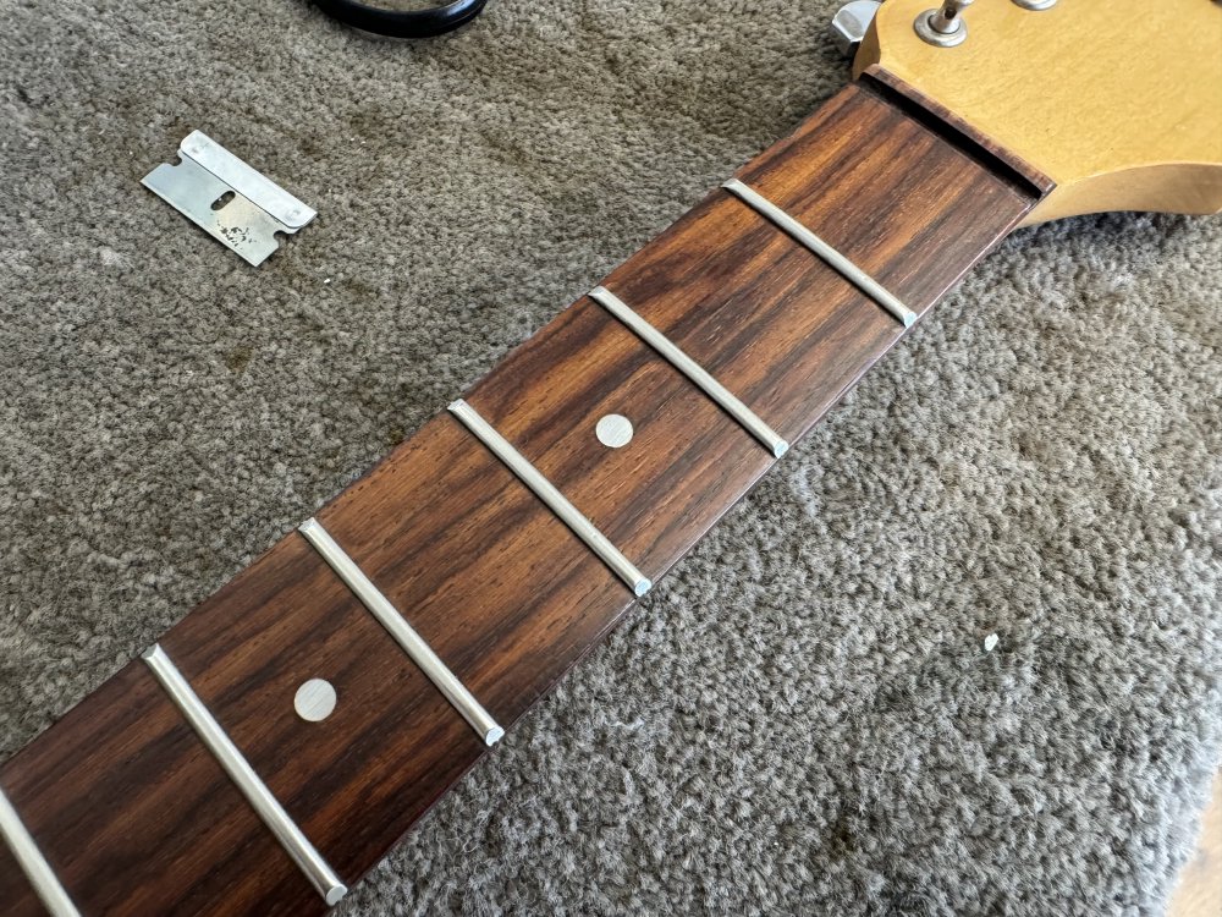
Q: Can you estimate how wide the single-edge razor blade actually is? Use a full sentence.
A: The width across the single-edge razor blade works out to 0.018m.
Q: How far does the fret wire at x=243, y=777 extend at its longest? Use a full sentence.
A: Measured end to end, the fret wire at x=243, y=777 is approximately 0.048m.
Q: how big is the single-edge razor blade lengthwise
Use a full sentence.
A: The longest visible dimension of the single-edge razor blade is 0.035m.
